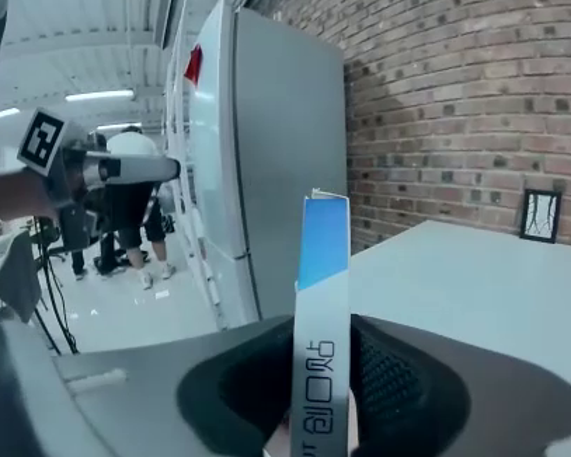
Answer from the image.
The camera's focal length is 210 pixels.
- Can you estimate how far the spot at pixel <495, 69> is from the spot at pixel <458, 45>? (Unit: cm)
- Around 15.9 centimetres, point to point.
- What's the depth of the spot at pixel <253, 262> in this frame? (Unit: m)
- That's 0.731 metres.
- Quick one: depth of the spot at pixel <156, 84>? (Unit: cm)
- 362.3 centimetres or so.
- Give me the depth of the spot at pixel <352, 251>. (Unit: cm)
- The spot at pixel <352, 251> sits about 106.1 centimetres away.
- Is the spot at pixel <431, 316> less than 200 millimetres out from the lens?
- Nope.
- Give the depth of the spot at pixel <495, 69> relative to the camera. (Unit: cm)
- It's 33.4 centimetres away.
